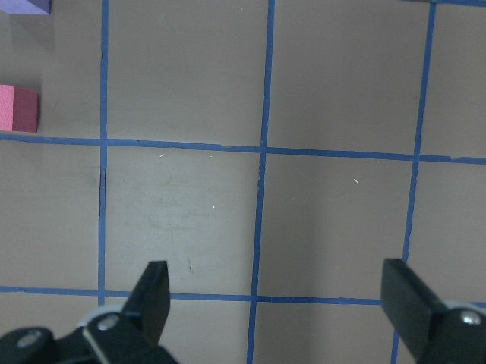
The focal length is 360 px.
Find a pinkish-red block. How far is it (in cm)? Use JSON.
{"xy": [16, 109], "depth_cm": 49.4}
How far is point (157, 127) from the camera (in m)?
0.533
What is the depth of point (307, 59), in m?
0.531
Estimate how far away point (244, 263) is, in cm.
56.3
